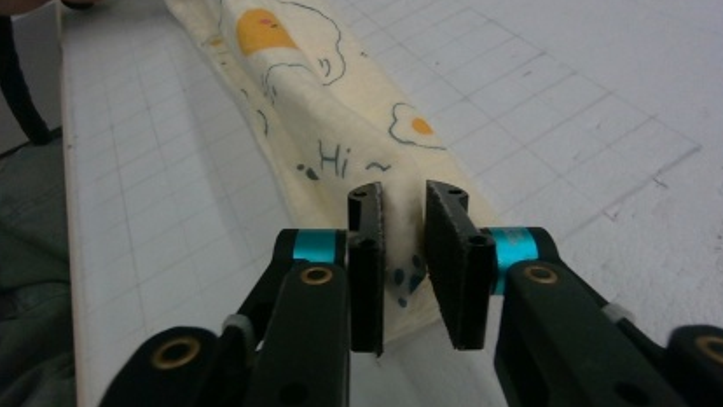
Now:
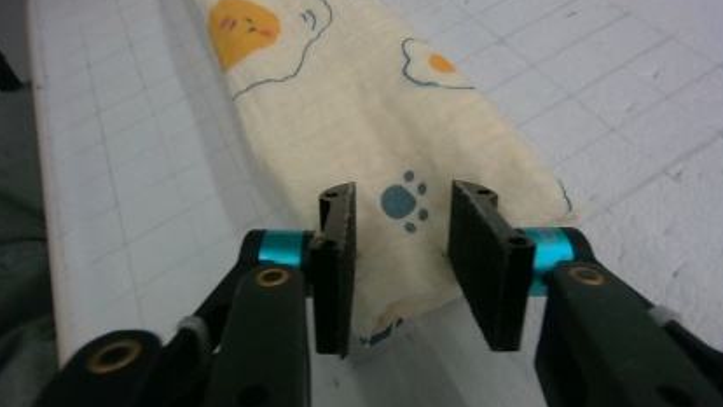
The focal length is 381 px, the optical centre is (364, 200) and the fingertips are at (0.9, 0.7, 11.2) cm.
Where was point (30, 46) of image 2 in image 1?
[63, 111]
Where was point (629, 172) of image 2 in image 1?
[573, 213]
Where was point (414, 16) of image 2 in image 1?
[393, 77]
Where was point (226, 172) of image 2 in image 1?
[227, 218]
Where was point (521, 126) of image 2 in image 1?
[480, 174]
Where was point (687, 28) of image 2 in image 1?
[625, 85]
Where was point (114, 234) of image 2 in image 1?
[128, 277]
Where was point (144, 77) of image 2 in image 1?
[158, 136]
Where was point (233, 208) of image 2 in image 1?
[234, 250]
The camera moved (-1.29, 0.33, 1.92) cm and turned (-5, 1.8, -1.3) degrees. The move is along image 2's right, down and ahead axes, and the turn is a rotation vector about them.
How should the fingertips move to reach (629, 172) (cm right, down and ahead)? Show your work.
Same point in image 1: (573, 213)
Lens distortion: small
Without the rotation = (573, 213) rotated by (5, -1.8, 1.3) degrees = (558, 184)
Shift in x = 558 − 629 = -71 px
Pixels from centre = 558 − 364 = 194 px
Depth = (focal length × move right − pixels from centre × move ahead) / shift = (381 × (-1.29) − 194 × 1.92) / (-71) = (-491.49 − 372.48) / (-71) = -863.97 / (-71) = 12.2 cm
Right of the camera = (x − centre x) × depth / focal length = (629 − 364) × 12.2 / 381 = 8.5 cm
Down from the camera = (y − centre y) × depth / focal length = (172 − 200) × 12.2 / 381 = -0.9 cm
From the fingertips = (right, down, depth) − fingertips = (8.5, -0.9, 12.2) − (0.9, 0.7, 11.2) = (7.6, -1.6, 1.0) cm
Between the fingers? no
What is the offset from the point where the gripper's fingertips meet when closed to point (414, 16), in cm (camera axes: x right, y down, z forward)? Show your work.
Same point in image 1: (393, 77)
Lens distortion: small
Without the rotation = (393, 77) rotated by (5, -1.8, 1.3) degrees = (385, 40)
Shift in x = 385 − 414 = -29 px
Pixels from centre = 385 − 364 = 21 px
Depth = (focal length × move right − pixels from centre × move ahead) / shift = (381 × (-1.29) − 21 × 1.92) / (-29) = (-491.49 − 40.32) / (-29) = -531.81 / (-29) = 18.3 cm
Right of the camera = (x − centre x) × depth / focal length = (414 − 364) × 18.3 / 381 = 2.4 cm
Down from the camera = (y − centre y) × depth / focal length = (16 − 200) × 18.3 / 381 = -8.8 cm
From the fingertips = (right, down, depth) − fingertips = (2.4, -8.8, 18.3) − (0.9, 0.7, 11.2) = (1.5, -9.5, 7.1) cm
Between the fingers? no
